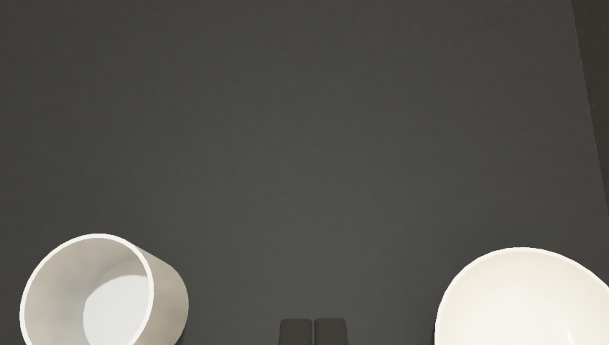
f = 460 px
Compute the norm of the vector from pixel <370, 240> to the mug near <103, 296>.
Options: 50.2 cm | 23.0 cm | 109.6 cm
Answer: 23.0 cm
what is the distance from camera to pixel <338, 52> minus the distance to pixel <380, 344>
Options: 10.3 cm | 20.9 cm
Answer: 10.3 cm
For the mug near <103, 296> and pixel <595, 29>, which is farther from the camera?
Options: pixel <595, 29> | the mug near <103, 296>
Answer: pixel <595, 29>
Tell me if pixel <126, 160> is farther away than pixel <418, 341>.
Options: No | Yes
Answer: Yes
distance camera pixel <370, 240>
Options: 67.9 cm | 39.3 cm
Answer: 39.3 cm
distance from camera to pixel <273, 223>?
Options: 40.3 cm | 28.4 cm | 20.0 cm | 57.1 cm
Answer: 40.3 cm
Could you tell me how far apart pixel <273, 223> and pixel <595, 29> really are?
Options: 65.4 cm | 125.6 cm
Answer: 125.6 cm
